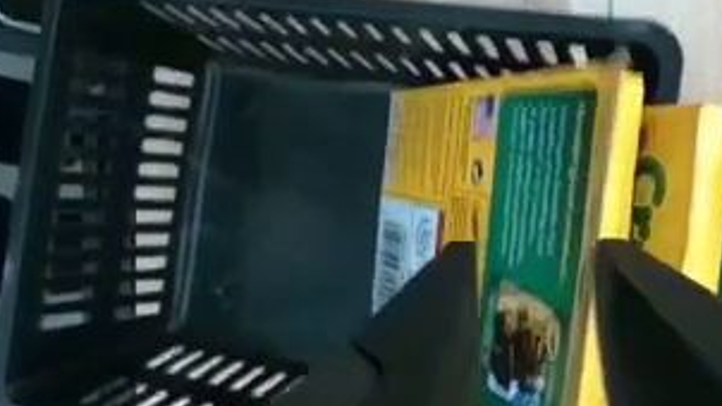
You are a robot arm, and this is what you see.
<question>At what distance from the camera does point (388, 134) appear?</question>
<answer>221mm</answer>
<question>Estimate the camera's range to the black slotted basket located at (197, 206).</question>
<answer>251mm</answer>
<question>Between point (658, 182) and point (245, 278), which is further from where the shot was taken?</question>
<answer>point (245, 278)</answer>
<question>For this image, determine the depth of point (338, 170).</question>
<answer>232mm</answer>
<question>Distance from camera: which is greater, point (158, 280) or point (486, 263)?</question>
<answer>point (158, 280)</answer>
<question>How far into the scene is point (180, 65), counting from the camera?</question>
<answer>238mm</answer>
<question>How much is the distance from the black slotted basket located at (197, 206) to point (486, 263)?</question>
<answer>122mm</answer>
